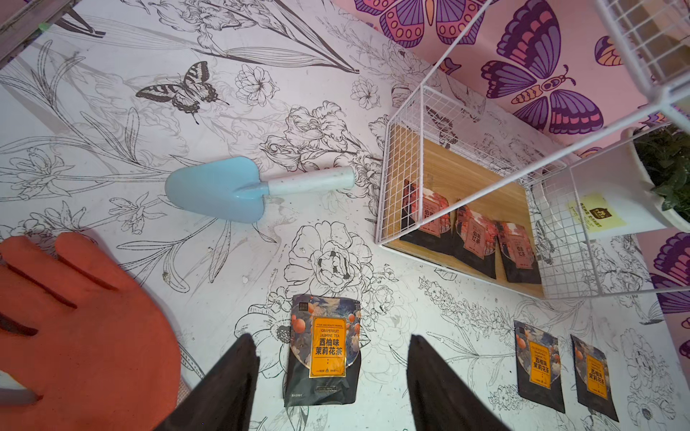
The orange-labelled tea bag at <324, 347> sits 16.3 cm from the gripper's fingertips.
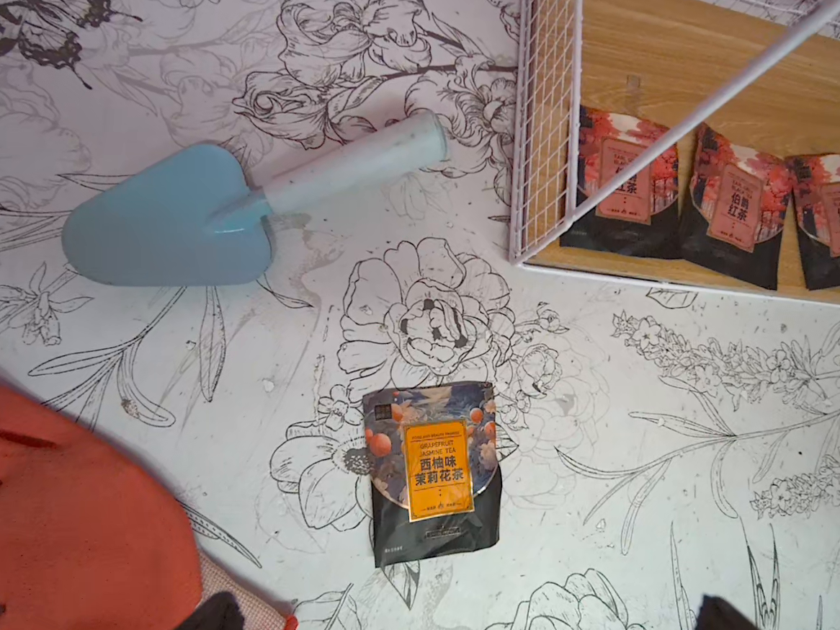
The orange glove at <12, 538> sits 24.9 cm from the gripper's fingertips.
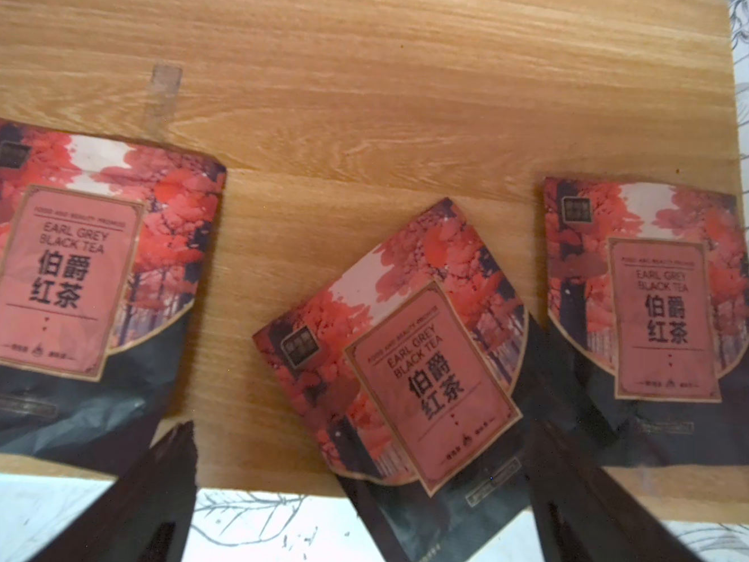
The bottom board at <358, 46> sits 12.8 cm from the gripper's fingertips.
